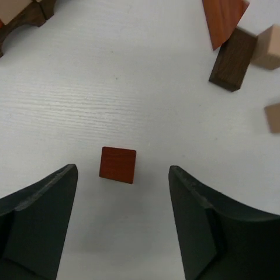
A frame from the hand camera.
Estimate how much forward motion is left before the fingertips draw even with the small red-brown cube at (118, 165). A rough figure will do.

Roughly 0.03 m ahead of the tips.

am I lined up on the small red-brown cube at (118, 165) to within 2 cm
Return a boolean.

false

